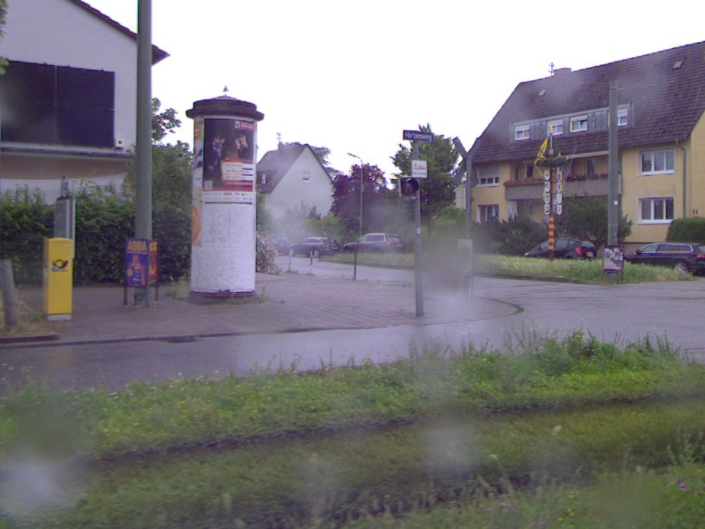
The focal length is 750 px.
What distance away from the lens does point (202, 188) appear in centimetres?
1537

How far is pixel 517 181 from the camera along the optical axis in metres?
53.2

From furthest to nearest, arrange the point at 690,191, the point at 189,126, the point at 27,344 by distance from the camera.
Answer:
the point at 690,191 → the point at 189,126 → the point at 27,344

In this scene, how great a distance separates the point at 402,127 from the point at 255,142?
332cm

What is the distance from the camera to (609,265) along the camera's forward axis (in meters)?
25.9

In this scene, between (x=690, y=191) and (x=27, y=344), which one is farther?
(x=690, y=191)

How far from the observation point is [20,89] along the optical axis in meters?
21.7

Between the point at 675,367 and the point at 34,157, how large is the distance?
19.7 meters

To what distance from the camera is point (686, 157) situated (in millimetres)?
42603

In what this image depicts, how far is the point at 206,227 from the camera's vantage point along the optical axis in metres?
15.4

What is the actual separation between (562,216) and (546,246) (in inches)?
522

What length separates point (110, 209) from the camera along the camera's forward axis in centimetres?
1850

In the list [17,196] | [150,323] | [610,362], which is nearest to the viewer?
[610,362]

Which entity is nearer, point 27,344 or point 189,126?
point 27,344

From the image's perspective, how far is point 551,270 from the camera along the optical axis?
87.7ft

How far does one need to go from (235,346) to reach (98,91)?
1144 cm

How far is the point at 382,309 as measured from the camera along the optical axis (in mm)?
14998

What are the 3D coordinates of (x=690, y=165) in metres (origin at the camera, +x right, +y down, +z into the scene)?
(19.10, -5.43, 42.87)

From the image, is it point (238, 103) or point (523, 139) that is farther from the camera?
point (523, 139)

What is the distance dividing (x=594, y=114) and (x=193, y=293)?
3907 cm

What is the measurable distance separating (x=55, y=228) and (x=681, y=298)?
14.0 meters

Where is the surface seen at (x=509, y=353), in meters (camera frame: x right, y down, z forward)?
(1.56, 0.85, 7.64)

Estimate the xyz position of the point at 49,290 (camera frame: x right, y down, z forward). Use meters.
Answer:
(-5.03, 0.40, 12.32)
